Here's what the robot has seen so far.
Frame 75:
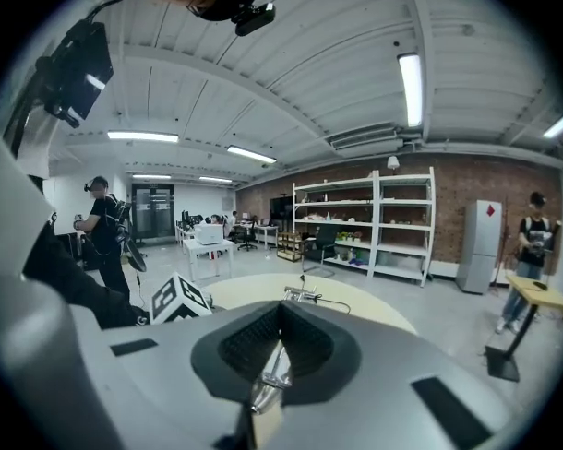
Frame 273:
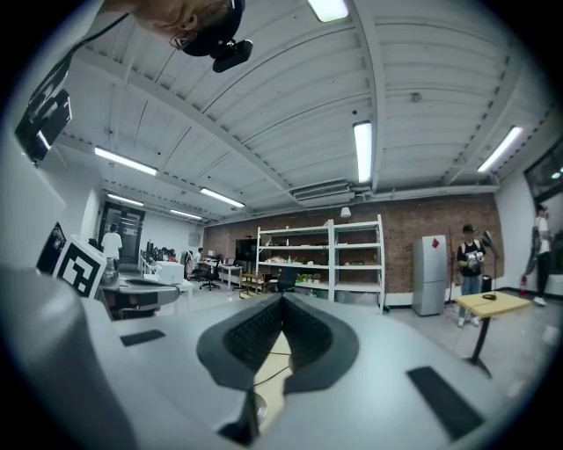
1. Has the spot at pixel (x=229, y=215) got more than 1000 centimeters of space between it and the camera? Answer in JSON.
{"result": false}
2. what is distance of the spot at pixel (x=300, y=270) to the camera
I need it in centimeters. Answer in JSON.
{"result_cm": 324}
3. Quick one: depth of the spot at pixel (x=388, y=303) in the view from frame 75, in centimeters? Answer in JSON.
{"result_cm": 142}
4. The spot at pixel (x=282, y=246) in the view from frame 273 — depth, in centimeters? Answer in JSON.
{"result_cm": 324}
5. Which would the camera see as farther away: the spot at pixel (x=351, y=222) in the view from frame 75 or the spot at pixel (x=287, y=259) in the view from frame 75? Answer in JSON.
{"result": "spot at pixel (x=287, y=259) in the view from frame 75"}
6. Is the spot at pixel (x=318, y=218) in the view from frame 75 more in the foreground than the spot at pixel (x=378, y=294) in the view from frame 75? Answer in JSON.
{"result": false}
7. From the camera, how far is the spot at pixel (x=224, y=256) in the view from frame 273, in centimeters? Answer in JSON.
{"result_cm": 482}
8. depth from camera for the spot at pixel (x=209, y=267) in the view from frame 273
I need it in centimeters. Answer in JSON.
{"result_cm": 433}
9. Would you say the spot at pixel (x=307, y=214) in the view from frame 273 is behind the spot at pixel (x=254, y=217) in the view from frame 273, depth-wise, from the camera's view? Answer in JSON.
{"result": false}
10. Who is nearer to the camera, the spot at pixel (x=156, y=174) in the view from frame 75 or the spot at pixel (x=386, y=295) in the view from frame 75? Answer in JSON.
{"result": "spot at pixel (x=386, y=295) in the view from frame 75"}
